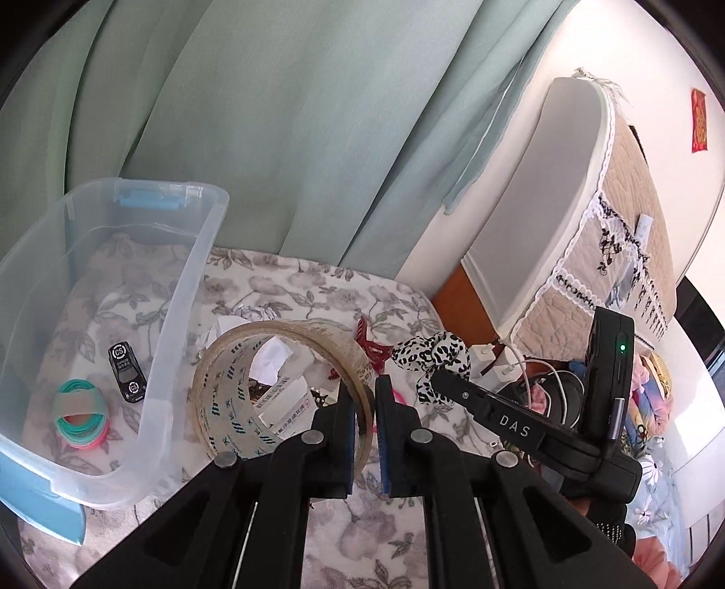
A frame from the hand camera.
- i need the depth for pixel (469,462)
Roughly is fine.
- 7 cm
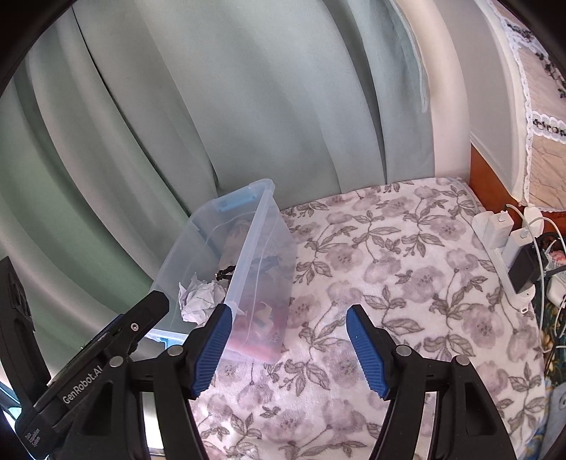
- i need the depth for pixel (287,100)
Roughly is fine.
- 33 cm
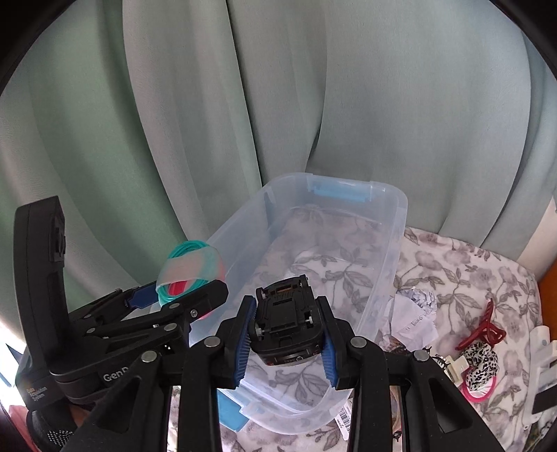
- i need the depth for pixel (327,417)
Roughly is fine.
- 10 cm
